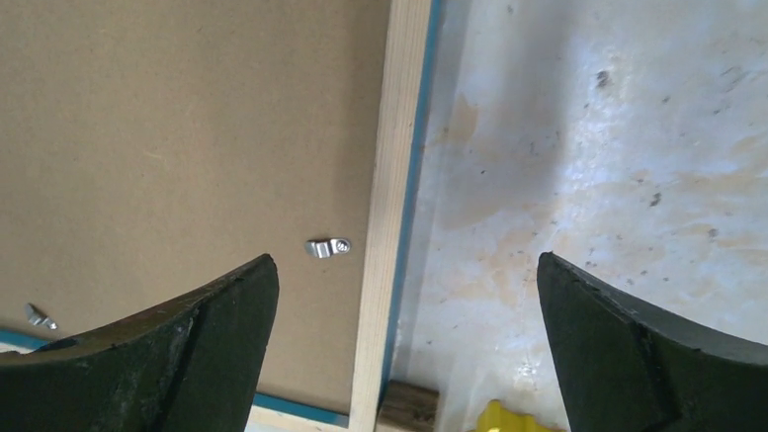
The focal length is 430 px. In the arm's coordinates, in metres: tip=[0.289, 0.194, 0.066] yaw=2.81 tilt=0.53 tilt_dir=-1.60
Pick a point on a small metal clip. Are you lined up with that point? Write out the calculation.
Small metal clip: pixel (321, 248)
Going straight down, the gripper lands at: (430, 205)
Error right in the picture ~ -0.052 m
Error up in the picture ~ -0.023 m
Picture right, in the arm's axes = (cos(yaw), sin(yaw)) = (cos(2.81), sin(2.81)) = (-0.946, 0.326)
Picture up, in the arm's axes = (-sin(yaw), cos(yaw)) = (-0.326, -0.946)
Move = error right * picture right + error up * picture up = -0.052 * (-0.946, 0.326) + (-0.023) * (-0.326, -0.946) = (0.057, 0.005) m
New position = tip + move = (0.289, 0.194) + (0.057, 0.005) = (0.346, 0.199) m
Length of the move = sqrt(0.057**2 + 0.005**2) = 0.057 m
Lined up (within 0.02 m)? 0.057 >= 0.02, so no
